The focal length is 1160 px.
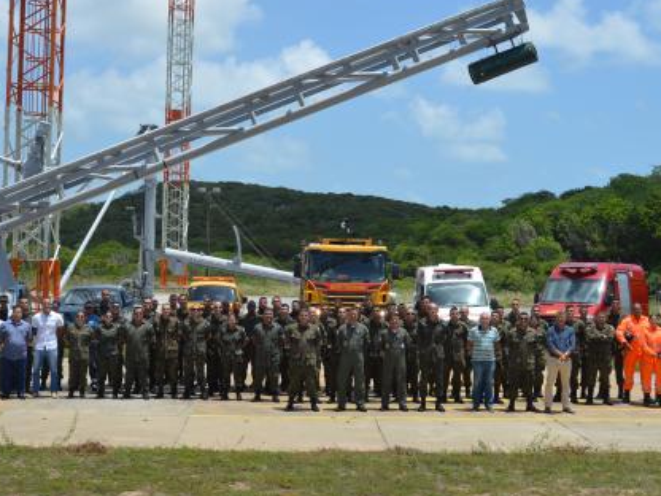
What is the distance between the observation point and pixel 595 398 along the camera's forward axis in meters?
21.2

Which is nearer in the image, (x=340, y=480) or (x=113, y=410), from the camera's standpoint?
(x=340, y=480)

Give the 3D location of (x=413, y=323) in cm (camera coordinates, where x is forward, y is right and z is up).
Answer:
(1943, 139, -126)

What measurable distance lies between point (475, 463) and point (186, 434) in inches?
166

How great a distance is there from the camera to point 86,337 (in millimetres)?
19619

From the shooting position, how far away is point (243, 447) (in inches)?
576

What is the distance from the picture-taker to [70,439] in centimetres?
1491

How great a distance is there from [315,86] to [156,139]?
3.04 metres

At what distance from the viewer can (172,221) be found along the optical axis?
262ft

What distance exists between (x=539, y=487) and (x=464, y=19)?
1047 centimetres

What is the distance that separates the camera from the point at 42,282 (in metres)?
42.3

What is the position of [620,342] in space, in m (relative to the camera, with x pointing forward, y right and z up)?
(19.65, 4.91, -1.60)

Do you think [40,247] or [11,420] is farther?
[40,247]

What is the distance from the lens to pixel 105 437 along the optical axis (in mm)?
15133

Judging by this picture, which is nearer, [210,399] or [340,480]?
[340,480]

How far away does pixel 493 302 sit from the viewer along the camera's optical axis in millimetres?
23803

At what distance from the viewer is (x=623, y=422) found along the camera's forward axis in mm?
17548

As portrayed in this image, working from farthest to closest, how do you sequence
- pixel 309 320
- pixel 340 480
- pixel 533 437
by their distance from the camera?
pixel 309 320
pixel 533 437
pixel 340 480

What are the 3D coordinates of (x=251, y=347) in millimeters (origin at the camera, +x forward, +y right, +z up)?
(20267, -1366, -1725)

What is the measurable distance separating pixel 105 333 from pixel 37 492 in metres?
8.07

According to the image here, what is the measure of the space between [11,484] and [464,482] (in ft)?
15.4

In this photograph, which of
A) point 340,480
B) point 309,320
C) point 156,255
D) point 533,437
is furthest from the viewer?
point 156,255

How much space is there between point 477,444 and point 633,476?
8.91 ft
